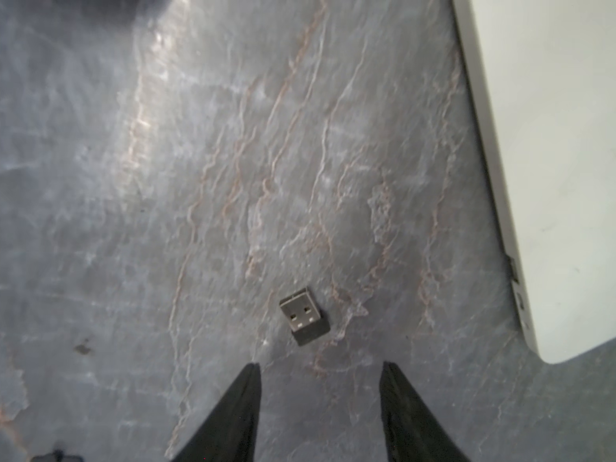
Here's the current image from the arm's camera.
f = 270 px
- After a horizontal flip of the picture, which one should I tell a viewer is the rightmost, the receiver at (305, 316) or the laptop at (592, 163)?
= the receiver
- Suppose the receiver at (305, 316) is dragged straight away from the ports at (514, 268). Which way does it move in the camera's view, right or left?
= left
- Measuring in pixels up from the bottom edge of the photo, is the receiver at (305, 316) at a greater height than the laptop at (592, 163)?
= no
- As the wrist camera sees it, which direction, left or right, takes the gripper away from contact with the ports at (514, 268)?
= left
